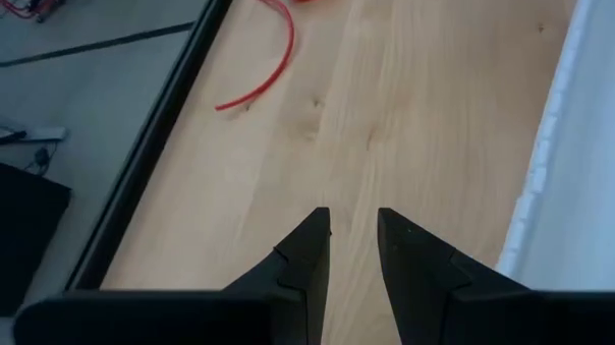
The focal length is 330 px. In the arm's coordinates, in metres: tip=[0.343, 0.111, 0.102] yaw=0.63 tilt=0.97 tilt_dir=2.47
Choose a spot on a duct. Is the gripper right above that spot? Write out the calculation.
Duct: pixel (602, 153)
Spot straight below the gripper: (410, 286)
Offset right in the image ≈ 0.110 m
Offset up in the image ≈ 0.053 m
Image right, in the arm's axes = (cos(yaw), sin(yaw)) = (cos(0.63), sin(0.63)) = (0.808, 0.589)
Image up, in the arm's axes = (-sin(yaw), cos(yaw)) = (-0.589, 0.808)
Move = offset right * image right + offset up * image up = 0.110 * (0.808, 0.589) + 0.053 * (-0.589, 0.808) = (0.058, 0.108) m
Goal = tip + move = (0.343, 0.111) + (0.058, 0.108) = (0.401, 0.219) m
Distance to move = sqrt(0.058^2 + 0.108^2) = 0.123 m
Lined up (within 0.02 m)? 0.123 >= 0.02, so no
